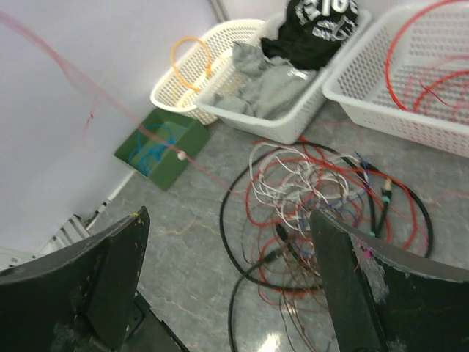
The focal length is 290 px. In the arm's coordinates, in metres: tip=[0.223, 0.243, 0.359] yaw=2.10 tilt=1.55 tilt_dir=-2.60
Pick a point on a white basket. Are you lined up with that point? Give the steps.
White basket: pixel (286, 128)
Going straight down, the gripper lands at: (332, 334)
Error right in the picture ~ 0.002 m
Error up in the picture ~ 0.328 m
Picture right, in the arm's axes = (cos(yaw), sin(yaw)) = (cos(2.10), sin(2.10)) = (-0.505, 0.863)
Picture up, in the arm's axes = (-sin(yaw), cos(yaw)) = (-0.863, -0.505)
Move = error right * picture right + error up * picture up = 0.002 * (-0.505, 0.863) + 0.328 * (-0.863, -0.505) = (-0.284, -0.164) m
New position = tip + move = (0.223, 0.243) + (-0.284, -0.164) = (-0.061, 0.079) m
Length of the move = sqrt((-0.284)**2 + (-0.164)**2) = 0.328 m
Lined up (within 0.02 m)? 0.328 >= 0.02, so no
